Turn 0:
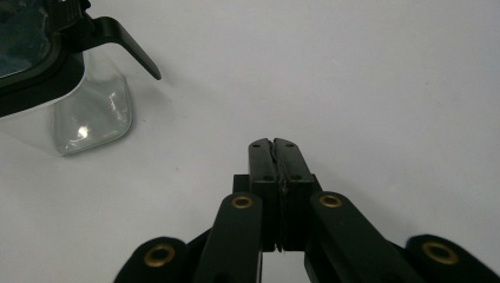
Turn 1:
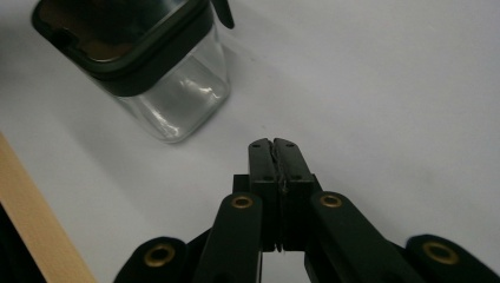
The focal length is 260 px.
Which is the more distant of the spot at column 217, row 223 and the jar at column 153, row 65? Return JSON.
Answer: {"answer": "jar at column 153, row 65"}
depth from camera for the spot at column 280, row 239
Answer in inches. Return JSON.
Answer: {"answer_in": 3.1}
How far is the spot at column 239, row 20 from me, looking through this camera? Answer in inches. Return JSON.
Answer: {"answer_in": 9.2}
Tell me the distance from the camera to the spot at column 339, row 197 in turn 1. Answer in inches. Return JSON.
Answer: {"answer_in": 2.8}
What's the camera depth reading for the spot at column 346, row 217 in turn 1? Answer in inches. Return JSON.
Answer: {"answer_in": 2.5}
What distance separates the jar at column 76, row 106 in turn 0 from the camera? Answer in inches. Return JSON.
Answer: {"answer_in": 8.8}
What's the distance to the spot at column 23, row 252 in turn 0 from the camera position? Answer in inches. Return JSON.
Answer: {"answer_in": 7.1}
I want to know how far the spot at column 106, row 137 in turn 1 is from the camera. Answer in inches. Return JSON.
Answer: {"answer_in": 7.8}
